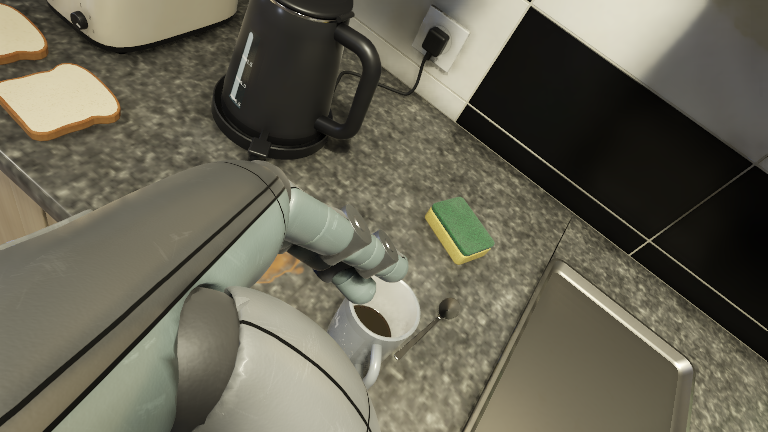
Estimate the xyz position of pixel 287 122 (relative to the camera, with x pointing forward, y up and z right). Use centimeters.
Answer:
(66.2, 12.8, -13.2)

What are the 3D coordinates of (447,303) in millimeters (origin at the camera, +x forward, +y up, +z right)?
(652, -118, 86)

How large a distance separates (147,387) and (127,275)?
0.058 ft

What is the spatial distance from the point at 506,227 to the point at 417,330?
27.4 cm

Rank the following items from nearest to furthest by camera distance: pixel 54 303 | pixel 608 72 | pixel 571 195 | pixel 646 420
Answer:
pixel 54 303 < pixel 646 420 < pixel 608 72 < pixel 571 195

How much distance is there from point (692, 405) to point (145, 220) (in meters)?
0.845

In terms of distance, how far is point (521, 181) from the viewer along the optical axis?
89.0 cm

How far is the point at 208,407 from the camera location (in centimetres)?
8.1

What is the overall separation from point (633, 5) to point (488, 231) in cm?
37.9

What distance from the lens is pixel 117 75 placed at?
682 mm

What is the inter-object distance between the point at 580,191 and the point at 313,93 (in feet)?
1.659

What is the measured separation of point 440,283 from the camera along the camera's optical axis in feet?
2.209

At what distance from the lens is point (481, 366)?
0.616 metres

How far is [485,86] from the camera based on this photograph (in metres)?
0.851

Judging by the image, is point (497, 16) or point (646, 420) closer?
point (646, 420)

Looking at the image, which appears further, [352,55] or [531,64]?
[352,55]

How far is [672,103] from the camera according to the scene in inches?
27.93

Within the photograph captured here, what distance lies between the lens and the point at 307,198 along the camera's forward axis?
159 mm

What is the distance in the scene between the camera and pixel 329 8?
1.878 ft

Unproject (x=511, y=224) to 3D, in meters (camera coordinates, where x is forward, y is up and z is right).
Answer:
(0.806, -0.014, 0.213)

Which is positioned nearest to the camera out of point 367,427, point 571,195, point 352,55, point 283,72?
point 367,427

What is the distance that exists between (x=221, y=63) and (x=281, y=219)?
0.735 meters

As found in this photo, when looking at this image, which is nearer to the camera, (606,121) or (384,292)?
(384,292)
